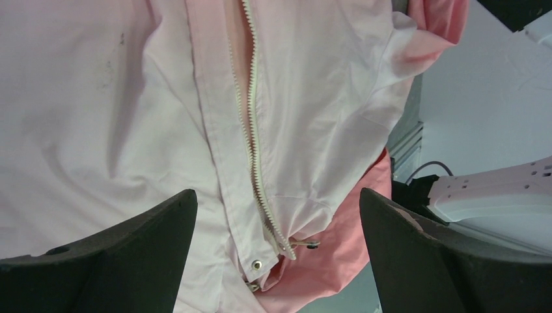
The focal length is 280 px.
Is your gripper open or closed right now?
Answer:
Open
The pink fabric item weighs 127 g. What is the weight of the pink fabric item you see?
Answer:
127 g
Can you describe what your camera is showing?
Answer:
Two black gripper fingers are spread over a crumpled pink fabric item with a zipper and a small round snap, with a white surface and a pale, rounded object off to the right.
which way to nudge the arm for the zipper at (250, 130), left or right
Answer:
left
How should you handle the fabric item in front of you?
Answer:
Pinch a fold of the fabric gently and lift slowly, so the zipper doesn't snag.
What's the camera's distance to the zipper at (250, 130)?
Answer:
about 29.0 cm
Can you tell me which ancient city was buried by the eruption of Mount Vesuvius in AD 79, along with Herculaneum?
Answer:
Pompeii
